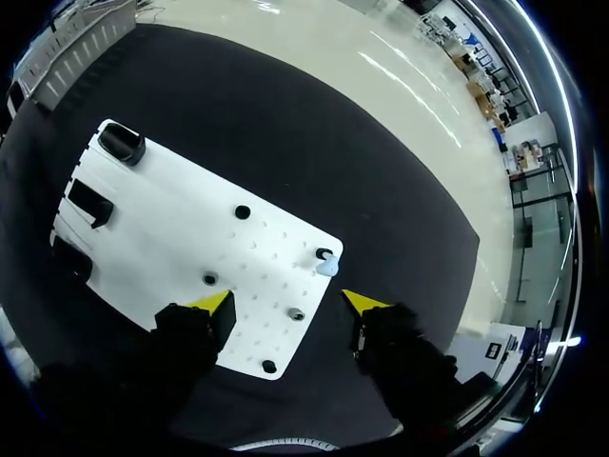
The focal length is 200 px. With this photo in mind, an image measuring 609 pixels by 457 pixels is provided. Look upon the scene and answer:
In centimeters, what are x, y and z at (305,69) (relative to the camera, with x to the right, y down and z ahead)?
(1.7, -20.3, 21.3)

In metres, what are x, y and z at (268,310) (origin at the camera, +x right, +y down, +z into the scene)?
(-0.021, 0.078, 0.165)

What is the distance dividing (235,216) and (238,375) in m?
0.156

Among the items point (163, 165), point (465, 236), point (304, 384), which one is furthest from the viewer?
point (465, 236)

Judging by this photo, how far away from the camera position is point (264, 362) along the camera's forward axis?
0.156 metres

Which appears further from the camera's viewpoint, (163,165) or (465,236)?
(465,236)

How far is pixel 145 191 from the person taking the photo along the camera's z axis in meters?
0.141

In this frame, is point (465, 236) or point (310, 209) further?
point (465, 236)

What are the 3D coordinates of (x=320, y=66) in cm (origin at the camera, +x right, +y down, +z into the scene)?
(3.9, -22.1, 22.1)

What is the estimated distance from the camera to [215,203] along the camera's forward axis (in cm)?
16.1

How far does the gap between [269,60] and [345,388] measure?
1.413 feet

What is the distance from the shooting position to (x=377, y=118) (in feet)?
0.791

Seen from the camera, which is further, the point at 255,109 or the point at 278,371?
the point at 255,109

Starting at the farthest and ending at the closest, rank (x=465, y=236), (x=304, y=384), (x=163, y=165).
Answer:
(x=465, y=236) → (x=304, y=384) → (x=163, y=165)

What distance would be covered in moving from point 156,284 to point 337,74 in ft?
1.092

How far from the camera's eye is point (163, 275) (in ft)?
0.461

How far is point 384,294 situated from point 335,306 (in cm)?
6.8

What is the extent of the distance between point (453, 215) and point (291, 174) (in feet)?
0.998

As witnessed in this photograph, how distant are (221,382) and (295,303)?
11.7cm

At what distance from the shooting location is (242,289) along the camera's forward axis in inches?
6.32

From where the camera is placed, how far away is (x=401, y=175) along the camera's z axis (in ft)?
0.775

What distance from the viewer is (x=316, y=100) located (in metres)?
0.209

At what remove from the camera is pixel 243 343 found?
15.4 centimetres
